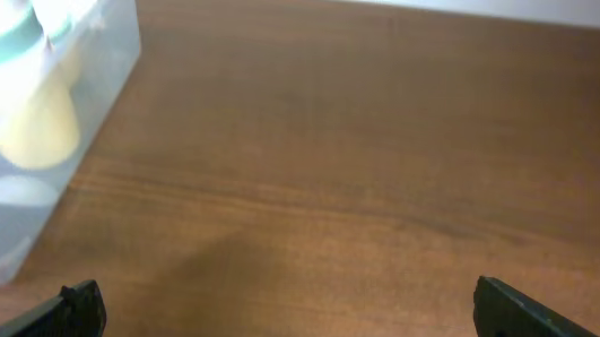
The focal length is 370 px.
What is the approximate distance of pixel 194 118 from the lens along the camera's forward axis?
0.35 meters

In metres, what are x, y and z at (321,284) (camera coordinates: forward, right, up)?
(0.251, 0.014, -0.079)

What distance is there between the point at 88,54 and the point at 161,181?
117mm

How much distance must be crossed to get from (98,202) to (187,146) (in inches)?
3.42

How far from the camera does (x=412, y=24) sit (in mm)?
539

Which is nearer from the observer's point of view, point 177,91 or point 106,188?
point 106,188

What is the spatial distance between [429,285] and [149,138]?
0.26 meters

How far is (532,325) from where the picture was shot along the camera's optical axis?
7.2 centimetres

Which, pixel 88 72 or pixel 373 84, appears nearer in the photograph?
pixel 88 72

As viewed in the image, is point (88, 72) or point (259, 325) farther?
point (88, 72)

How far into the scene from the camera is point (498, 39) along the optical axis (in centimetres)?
53.3

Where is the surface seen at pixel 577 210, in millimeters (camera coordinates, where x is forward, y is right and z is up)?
(322, 236, -36)

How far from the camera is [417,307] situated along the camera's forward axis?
0.25 m

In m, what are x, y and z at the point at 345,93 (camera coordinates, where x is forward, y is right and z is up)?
(0.405, 0.049, 0.082)

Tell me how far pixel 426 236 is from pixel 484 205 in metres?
0.07

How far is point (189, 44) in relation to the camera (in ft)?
1.45

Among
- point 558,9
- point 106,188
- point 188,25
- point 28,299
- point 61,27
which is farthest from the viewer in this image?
point 558,9

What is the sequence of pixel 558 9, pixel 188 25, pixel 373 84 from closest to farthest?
pixel 373 84
pixel 188 25
pixel 558 9

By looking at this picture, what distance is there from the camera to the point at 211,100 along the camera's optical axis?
1.226 ft

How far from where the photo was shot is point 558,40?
1.798 feet

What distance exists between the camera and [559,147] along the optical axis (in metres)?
0.38

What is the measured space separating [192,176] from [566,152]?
0.36m

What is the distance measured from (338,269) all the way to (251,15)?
0.39 m
